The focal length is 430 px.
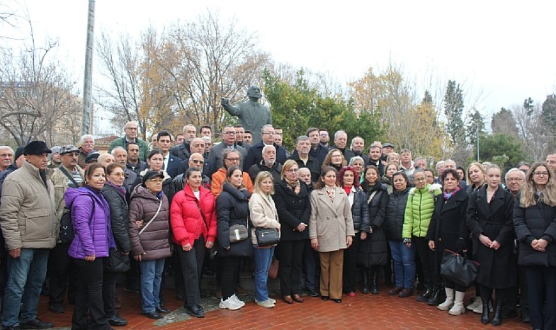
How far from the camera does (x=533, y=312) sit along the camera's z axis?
5.33 meters

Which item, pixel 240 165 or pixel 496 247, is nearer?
pixel 496 247

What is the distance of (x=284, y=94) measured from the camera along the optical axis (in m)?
14.4

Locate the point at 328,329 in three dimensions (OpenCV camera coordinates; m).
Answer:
(0.63, 2.07, 5.43)

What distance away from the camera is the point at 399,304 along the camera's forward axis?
6516mm

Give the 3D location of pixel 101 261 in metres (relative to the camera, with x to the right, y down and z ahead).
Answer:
(-2.04, 1.12, 5.00)

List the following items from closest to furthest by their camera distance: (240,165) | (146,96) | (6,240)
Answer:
(6,240)
(240,165)
(146,96)

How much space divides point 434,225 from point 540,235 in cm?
146

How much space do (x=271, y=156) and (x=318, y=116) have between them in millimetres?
7836

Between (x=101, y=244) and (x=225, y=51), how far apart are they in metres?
25.7

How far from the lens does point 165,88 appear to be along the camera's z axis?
28109mm

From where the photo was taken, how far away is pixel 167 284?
7.18m

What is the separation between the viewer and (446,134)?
2291cm

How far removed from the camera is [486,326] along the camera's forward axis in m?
5.64

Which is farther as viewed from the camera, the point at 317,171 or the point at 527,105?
the point at 527,105

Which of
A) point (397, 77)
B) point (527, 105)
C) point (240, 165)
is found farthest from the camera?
point (527, 105)

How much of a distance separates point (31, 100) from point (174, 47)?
14007mm

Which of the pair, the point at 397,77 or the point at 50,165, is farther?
the point at 397,77

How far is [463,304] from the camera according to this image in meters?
6.18

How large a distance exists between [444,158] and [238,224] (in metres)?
19.8

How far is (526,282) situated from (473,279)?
2.63 feet

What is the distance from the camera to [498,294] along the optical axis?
5.81 meters

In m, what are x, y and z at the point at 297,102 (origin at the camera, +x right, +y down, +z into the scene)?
(0.65, -2.06, 14.27)
